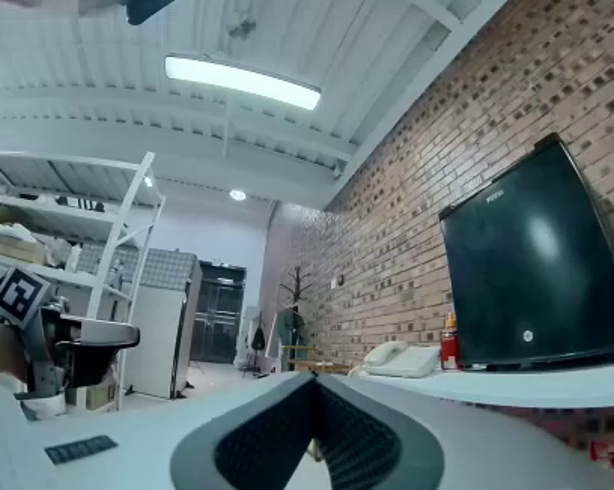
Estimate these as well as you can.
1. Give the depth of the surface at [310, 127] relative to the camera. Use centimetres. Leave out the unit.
229
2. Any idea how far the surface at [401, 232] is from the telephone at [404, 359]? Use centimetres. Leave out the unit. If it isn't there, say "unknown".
101
